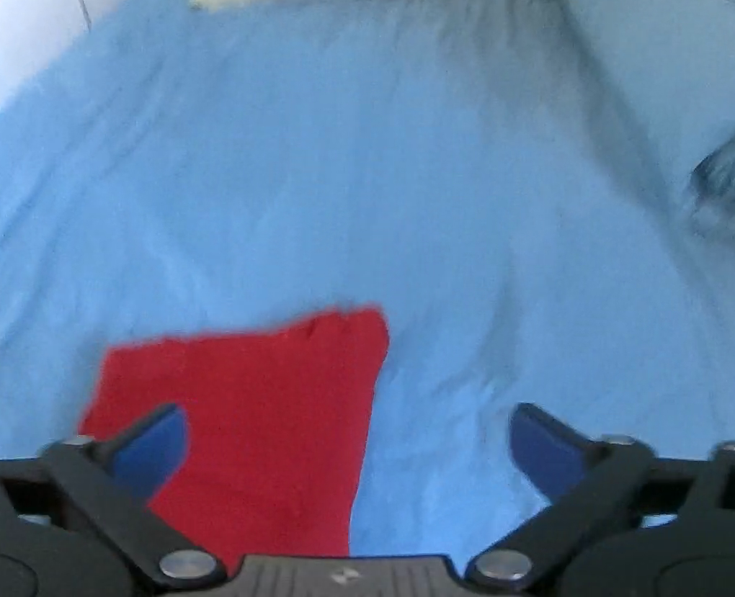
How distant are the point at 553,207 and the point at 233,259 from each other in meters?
0.38

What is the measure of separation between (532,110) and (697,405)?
0.53m

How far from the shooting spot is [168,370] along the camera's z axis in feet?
1.47

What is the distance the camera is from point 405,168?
0.69 m

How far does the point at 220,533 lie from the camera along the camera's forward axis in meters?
0.34

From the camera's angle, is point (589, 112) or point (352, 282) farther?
point (589, 112)

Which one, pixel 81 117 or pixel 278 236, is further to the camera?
pixel 81 117

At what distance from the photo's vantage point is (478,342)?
1.604 feet

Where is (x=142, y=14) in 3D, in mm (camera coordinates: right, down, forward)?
(-579, -749, 1167)

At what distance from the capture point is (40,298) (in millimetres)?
570

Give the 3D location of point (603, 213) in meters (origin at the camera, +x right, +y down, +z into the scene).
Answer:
(0.285, -0.103, 0.597)

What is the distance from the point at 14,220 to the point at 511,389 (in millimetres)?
717

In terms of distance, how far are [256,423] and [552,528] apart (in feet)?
1.20

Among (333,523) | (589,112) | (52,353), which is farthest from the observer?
(589,112)

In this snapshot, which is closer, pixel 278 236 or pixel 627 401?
pixel 627 401

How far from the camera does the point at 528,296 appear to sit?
0.52 metres

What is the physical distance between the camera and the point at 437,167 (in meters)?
0.69

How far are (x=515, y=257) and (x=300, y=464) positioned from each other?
326 millimetres

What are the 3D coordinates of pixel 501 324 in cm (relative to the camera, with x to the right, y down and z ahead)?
(12.8, 2.4, 50.2)

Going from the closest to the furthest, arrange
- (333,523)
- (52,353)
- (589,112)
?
1. (333,523)
2. (52,353)
3. (589,112)

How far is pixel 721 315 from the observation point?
0.48m

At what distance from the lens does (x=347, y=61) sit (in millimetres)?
901

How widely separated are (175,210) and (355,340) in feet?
1.12
